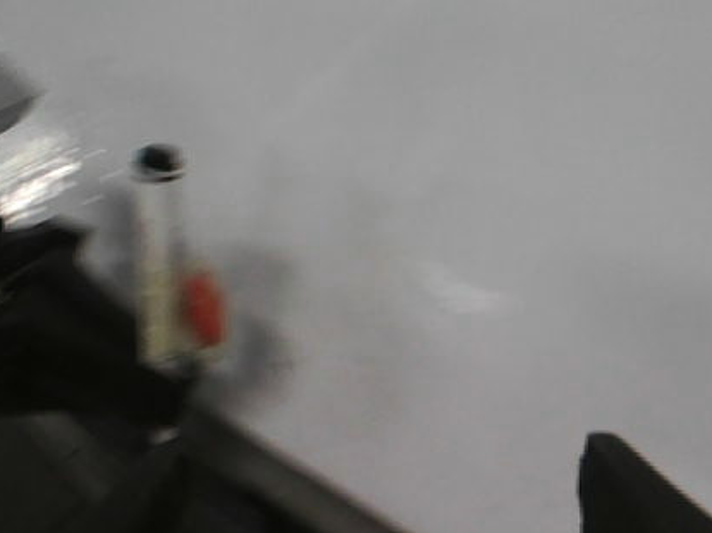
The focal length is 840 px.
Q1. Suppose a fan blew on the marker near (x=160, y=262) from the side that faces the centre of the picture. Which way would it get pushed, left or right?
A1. left

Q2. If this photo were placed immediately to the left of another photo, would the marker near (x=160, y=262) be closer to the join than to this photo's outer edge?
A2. no

